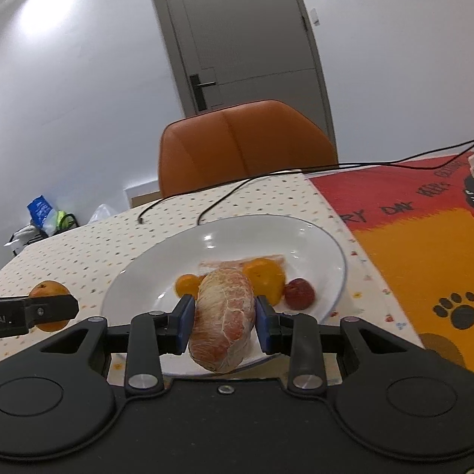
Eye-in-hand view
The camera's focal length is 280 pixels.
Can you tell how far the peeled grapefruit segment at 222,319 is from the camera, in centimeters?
11.8

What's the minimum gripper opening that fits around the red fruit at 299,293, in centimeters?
2.4

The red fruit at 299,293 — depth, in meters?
0.202

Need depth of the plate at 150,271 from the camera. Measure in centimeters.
28.4

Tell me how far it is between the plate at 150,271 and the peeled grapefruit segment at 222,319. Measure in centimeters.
18.3

